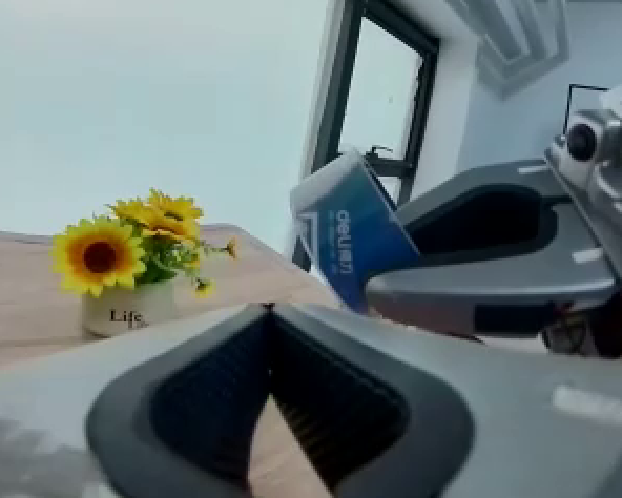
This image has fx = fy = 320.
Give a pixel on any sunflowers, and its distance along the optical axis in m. 129,249, 0.31 m
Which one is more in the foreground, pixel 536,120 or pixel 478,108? pixel 478,108
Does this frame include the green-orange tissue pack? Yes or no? no
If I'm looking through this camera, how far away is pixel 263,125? around 1.11 m
